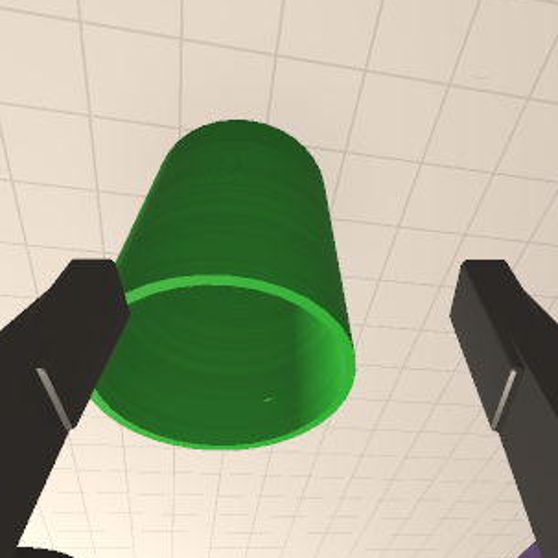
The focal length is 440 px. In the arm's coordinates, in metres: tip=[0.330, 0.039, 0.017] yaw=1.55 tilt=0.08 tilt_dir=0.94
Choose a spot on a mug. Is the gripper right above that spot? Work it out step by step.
Mug: at (231, 336)
Spot straight below the gripper: (283, 119)
Offset right in the picture: about -0.024 m
Offset up in the picture: about -0.071 m
Picture right, in the arm's axes = (cos(yaw), sin(yaw)) = (cos(1.55), sin(1.55)) = (0.021, 1.000)
Picture up, in the arm's axes = (-sin(yaw), cos(yaw)) = (-1.000, 0.021)
Move = offset right * picture right + offset up * picture up = -0.024 * (0.021, 1.000) + (-0.071) * (-1.000, 0.021) = (0.070, -0.025) m
Goal = tip + move = (0.330, 0.039) + (0.070, -0.025) = (0.400, 0.014) m
Distance to move = sqrt(0.070^2 + (-0.025)^2) = 0.074 m
Lined up (within 0.02 m)? 0.074 >= 0.02, so no
